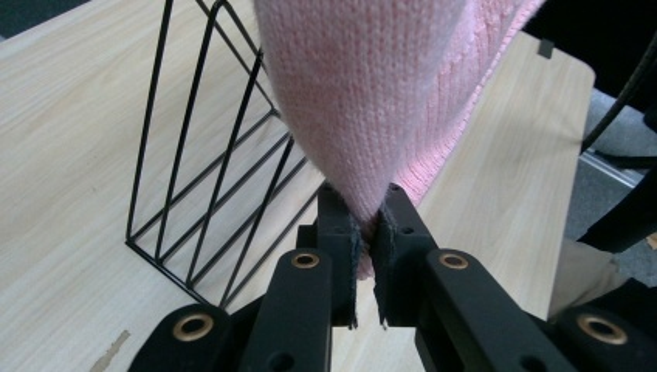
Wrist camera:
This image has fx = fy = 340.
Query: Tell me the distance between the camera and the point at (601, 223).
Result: Looks like 58.3 cm.
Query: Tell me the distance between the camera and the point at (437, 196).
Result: Looks like 35.2 cm.
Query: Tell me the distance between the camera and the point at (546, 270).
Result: Looks like 33.0 cm.
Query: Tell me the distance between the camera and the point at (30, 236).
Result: Looks like 26.3 cm.
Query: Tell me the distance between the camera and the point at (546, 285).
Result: Looks like 32.2 cm.
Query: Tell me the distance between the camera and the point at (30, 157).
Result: Looks like 29.4 cm.
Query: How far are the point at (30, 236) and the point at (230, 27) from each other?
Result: It's about 31.0 cm.
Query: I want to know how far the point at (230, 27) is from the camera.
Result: Its depth is about 42.3 cm.
